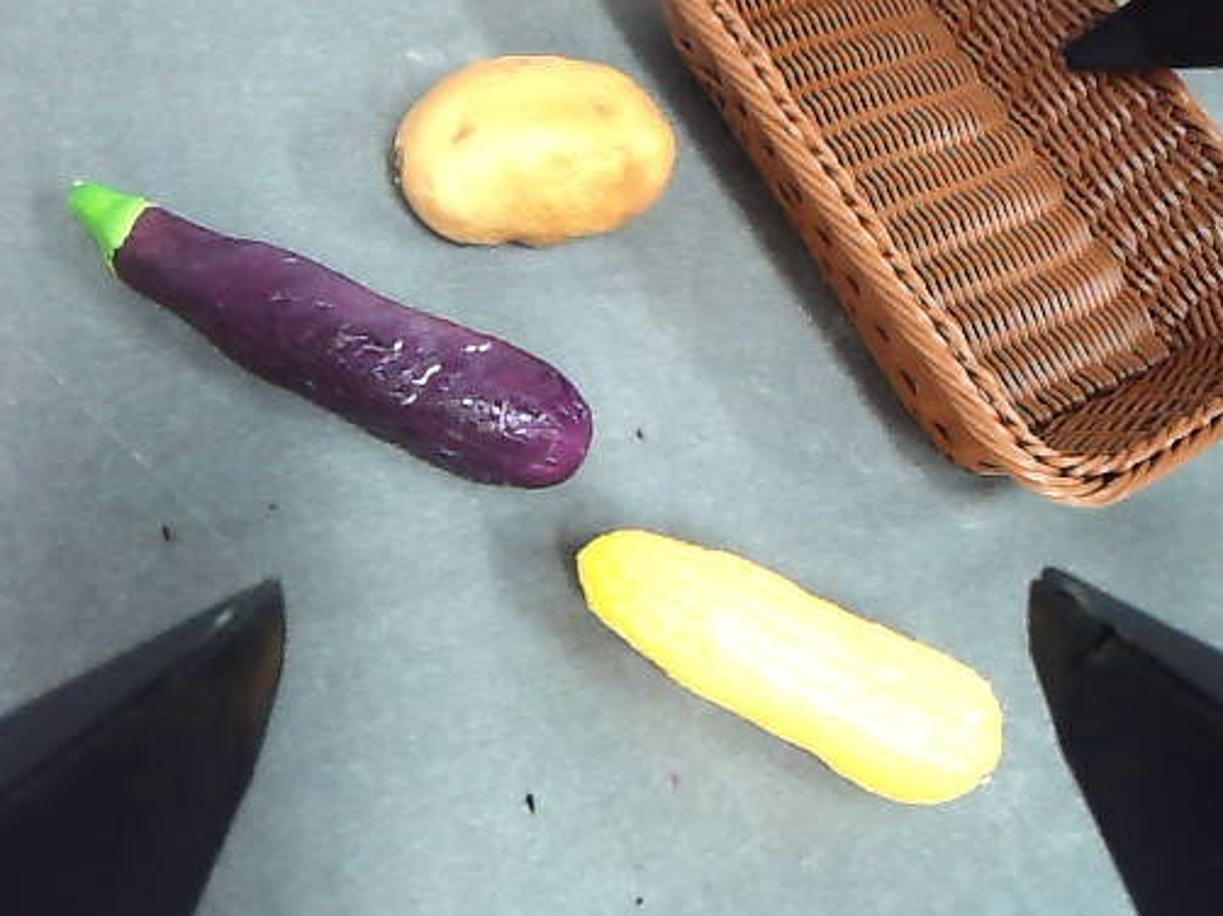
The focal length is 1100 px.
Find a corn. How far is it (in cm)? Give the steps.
Location: (788, 666)
Opposite edges: (574, 556), (995, 766)
Apparent span = sqrt((995 - 574)^2 + (766 - 556)^2) = 470 px
Actual span: about 13.4 cm
Distance = focal length * actual span / apparent span = 1100 * 13.4 / 470 = 31.4 cm
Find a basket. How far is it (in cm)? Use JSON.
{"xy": [763, 118], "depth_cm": 38.3}
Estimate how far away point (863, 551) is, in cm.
38.1
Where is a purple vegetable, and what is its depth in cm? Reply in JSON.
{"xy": [352, 344], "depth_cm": 31.5}
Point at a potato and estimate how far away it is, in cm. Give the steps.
Location: (532, 149)
Opposite edges: (393, 151), (678, 151)
Apparent span = 678 - 393 = 285 px
Actual span: about 9.6 cm
Distance = focal length * actual span / apparent span = 1100 * 9.6 / 285 = 37.1 cm
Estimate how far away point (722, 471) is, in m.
0.379
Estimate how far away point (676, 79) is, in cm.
46.6
